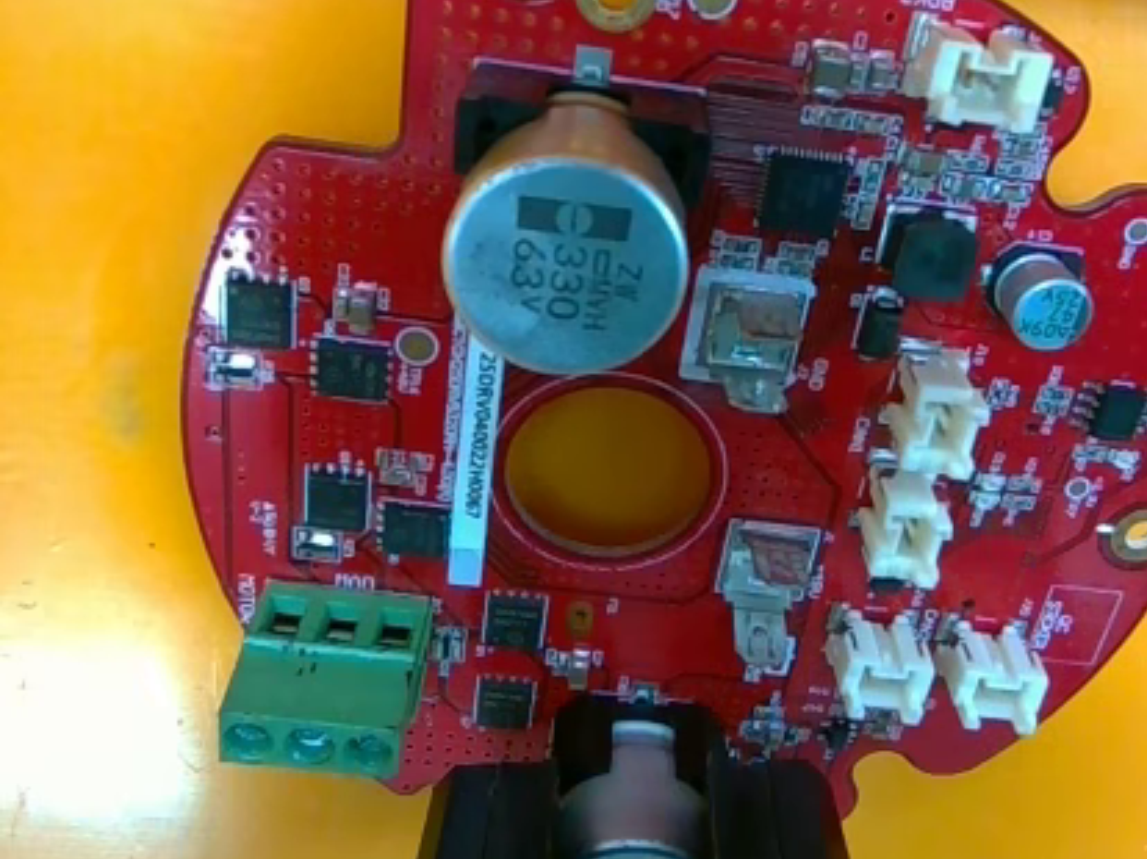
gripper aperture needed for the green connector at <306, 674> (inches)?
~0.6in
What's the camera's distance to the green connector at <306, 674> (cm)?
~9.5cm
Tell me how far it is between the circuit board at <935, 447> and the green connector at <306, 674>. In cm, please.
~5.9cm
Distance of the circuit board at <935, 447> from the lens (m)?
~0.096m
